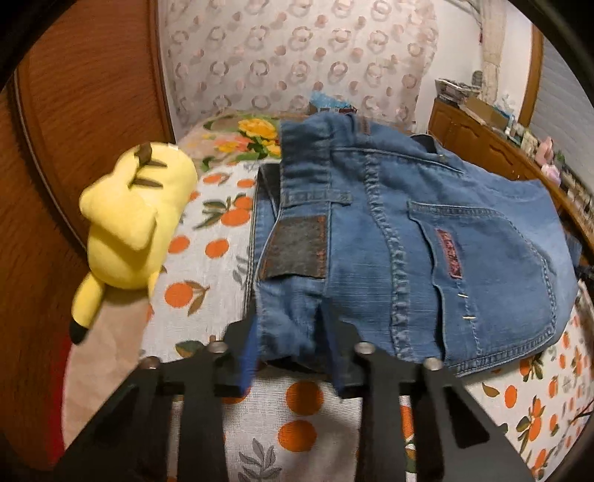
Please report the distance between the lens and point 289,212.
[1] 8.7 cm
[2] 17.8 cm

[2] 17.8 cm

how far point 298,149 from point 247,72
[1] 180.4 cm
[2] 361.3 cm

[1] 180.4 cm

How far is point 186,257 away from point 289,212?
[1] 5.7 cm
[2] 3.7 cm
[3] 8.7 cm
[4] 13.4 cm

[3] 8.7 cm

Check whether the distance from the camera to point 186,257 exceeds 21 cm.
[1] Yes
[2] No

[2] No

